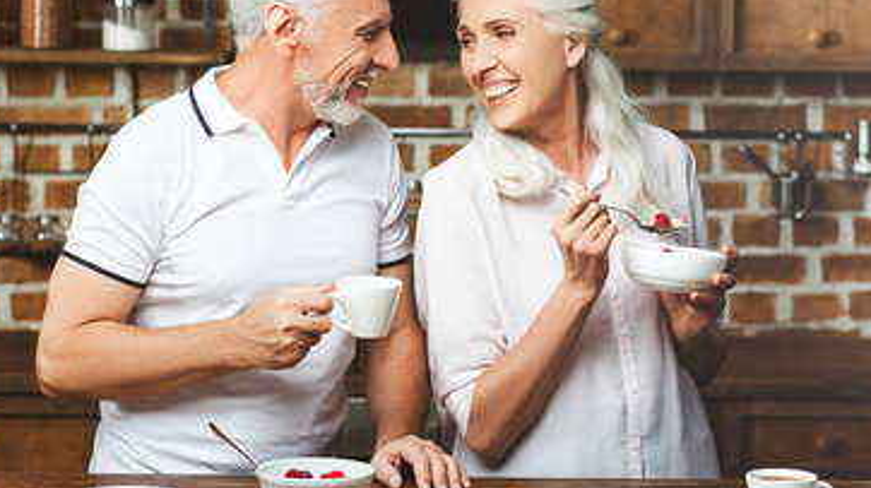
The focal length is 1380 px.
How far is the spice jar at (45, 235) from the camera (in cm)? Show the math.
Opposite edges: (47, 213), (47, 253)
Actual size ≈ 9.9 cm
Size in the image = 253 - 213 = 40 px
Distance = focal length · actual size / size in the image = 1380 · 9.9 / 40 = 341.6 cm
